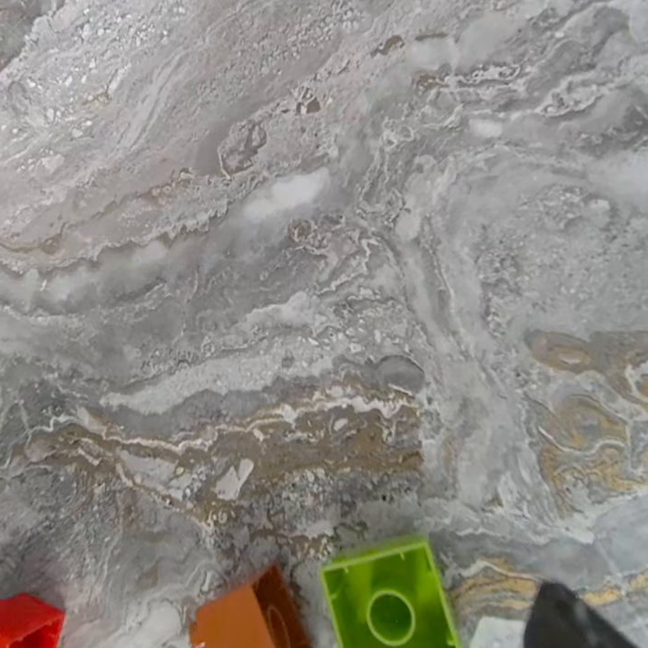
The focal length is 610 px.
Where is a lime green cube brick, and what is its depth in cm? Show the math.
Pixel: (383, 583)
Opposite edges: (337, 633), (448, 603)
Apparent size = √((448 − 337)² + (633 − 603)²) = 115 px
Real size ≈ 3.2 cm
Distance from the camera = focal length × real size ÷ apparent size = 610 × 3.2 ÷ 115 = 17.0 cm
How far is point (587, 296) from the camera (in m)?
0.190
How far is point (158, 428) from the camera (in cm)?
22.6
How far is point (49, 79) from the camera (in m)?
0.276
